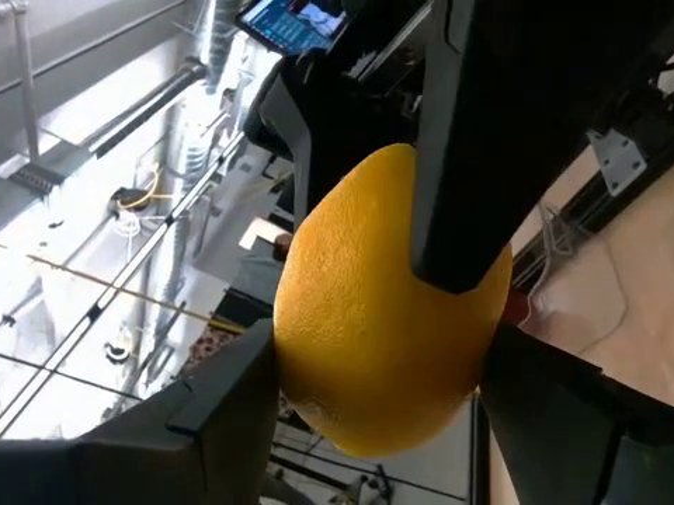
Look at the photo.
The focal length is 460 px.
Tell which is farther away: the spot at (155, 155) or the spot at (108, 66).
My answer is the spot at (155, 155).
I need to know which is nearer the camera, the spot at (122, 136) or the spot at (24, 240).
The nearer one is the spot at (24, 240).
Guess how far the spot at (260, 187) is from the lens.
Depth: 5.60 m.
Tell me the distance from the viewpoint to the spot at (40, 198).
That's 3.27 m.
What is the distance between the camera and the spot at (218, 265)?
Roughly 5.44 m.
